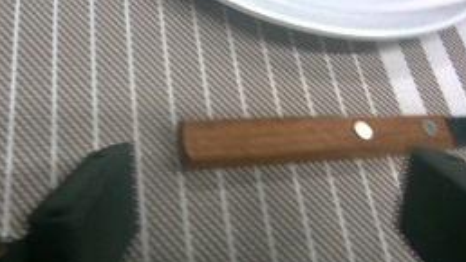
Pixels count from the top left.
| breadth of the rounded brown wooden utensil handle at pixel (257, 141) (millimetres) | 14 |
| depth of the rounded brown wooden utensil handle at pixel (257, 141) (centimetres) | 12.2 |
